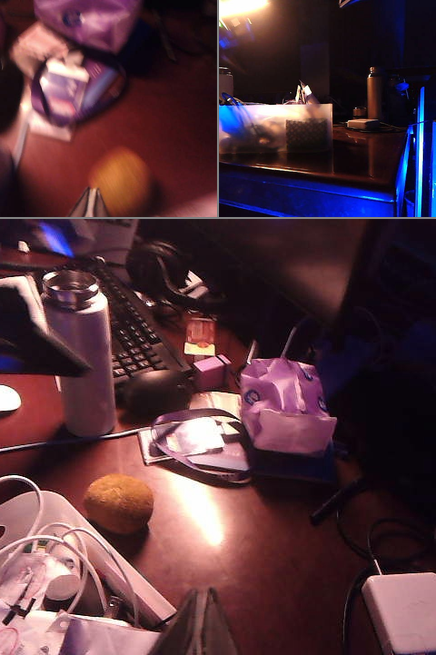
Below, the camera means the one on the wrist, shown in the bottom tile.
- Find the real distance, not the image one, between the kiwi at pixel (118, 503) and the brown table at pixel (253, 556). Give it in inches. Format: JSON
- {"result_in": 6.1}
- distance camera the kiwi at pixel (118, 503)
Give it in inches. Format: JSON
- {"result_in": 16.7}
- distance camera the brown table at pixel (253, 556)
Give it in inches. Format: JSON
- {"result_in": 17.6}
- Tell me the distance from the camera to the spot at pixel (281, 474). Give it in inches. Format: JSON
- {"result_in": 21.1}
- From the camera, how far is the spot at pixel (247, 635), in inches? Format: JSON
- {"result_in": 15.1}
